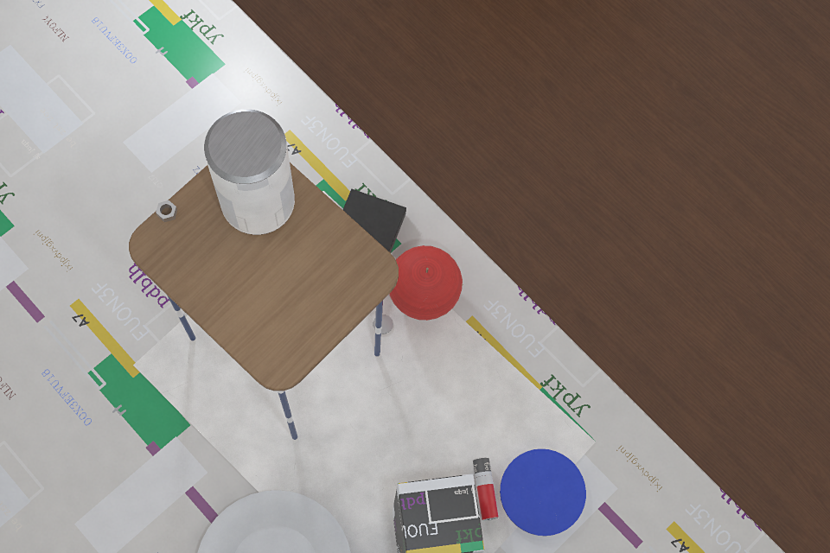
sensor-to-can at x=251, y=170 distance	3 feet
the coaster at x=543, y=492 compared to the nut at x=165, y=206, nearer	the nut
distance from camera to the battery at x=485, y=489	4 feet
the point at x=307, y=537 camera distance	4 feet
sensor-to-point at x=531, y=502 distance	4 feet
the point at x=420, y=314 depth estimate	4 feet
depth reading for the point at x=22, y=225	4 feet
